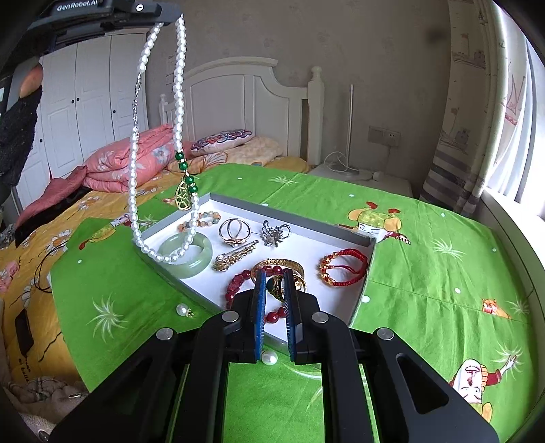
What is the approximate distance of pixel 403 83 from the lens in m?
0.727

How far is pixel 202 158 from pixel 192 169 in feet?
0.259

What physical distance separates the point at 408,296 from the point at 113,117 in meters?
2.525

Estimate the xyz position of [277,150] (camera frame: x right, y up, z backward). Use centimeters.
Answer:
(2.2, 44.5, -118.8)

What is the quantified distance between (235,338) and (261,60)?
1380 millimetres

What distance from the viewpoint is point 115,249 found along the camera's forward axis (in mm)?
283

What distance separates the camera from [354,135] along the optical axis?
39.82 inches

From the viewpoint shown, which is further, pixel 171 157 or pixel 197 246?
pixel 171 157

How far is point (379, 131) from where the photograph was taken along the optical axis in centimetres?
93.3

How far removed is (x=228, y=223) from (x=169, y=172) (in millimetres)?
1023

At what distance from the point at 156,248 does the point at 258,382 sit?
0.242m

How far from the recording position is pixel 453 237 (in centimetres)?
29.0

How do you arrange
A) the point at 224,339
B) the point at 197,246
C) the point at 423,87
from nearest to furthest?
the point at 224,339 → the point at 197,246 → the point at 423,87

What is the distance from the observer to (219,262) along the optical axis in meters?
0.249

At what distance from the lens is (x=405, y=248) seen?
27.5 centimetres

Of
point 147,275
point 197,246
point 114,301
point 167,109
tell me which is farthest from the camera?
point 167,109

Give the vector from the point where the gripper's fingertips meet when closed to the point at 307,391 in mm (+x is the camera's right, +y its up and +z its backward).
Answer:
(26, -99, -1)

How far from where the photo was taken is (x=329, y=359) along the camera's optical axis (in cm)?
5.3

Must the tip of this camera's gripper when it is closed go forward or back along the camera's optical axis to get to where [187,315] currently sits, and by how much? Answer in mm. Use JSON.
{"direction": "forward", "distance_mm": 65}

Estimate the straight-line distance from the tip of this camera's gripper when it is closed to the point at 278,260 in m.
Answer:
0.125

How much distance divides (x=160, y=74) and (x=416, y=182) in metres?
2.369

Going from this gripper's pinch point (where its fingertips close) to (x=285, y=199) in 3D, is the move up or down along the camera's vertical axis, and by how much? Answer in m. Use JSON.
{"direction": "up", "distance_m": 0.088}

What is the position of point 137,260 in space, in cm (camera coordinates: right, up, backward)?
(-20.4, -5.3, -26.3)

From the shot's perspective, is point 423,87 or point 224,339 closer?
point 224,339

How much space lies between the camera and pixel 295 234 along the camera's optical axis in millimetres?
307

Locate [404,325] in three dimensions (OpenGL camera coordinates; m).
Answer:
(0.138, -0.105, -0.172)

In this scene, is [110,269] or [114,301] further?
[110,269]
